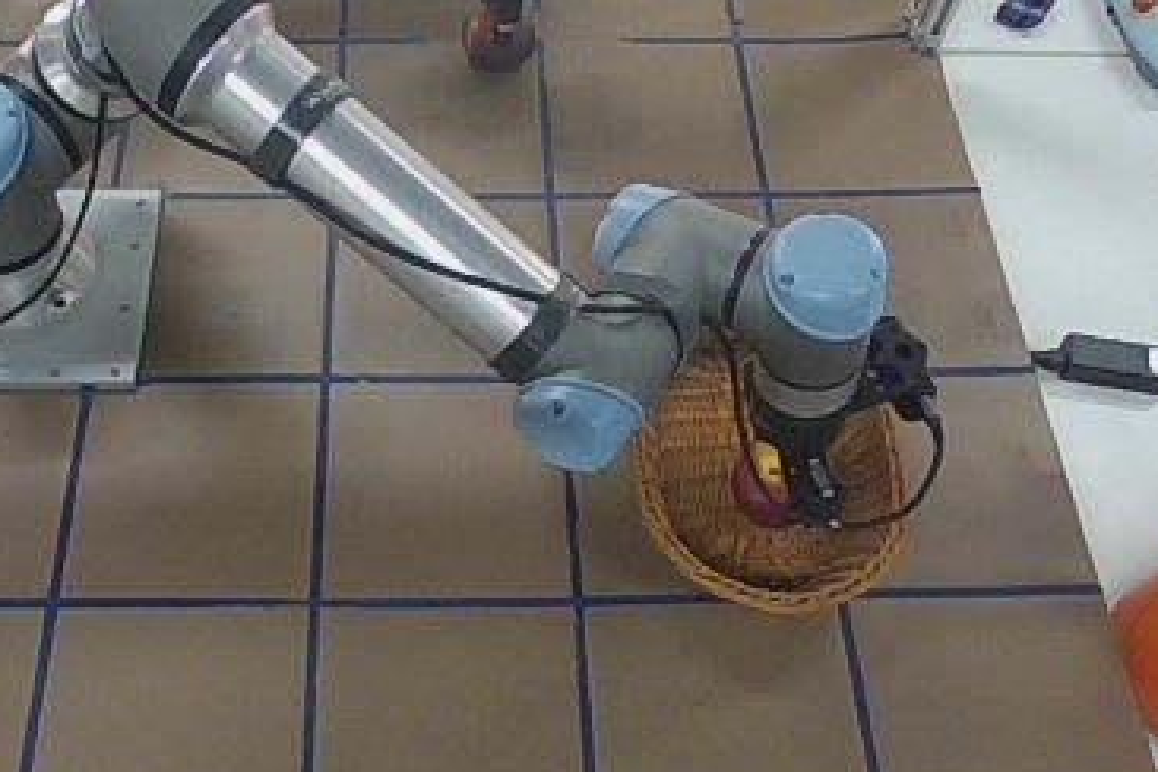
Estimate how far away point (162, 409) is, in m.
1.168
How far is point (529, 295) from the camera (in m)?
0.732
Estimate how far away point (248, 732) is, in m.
1.008
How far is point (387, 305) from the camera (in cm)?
122.9
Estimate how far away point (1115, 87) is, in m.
1.483
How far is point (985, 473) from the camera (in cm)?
112.2
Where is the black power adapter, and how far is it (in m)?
(1102, 362), 1.255 m
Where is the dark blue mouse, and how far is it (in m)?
(1029, 4), 1.533 m
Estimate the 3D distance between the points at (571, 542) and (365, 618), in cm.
20.5
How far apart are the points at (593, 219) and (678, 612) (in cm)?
45.5
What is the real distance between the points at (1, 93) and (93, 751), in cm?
58.6
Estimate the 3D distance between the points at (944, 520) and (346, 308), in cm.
62.3
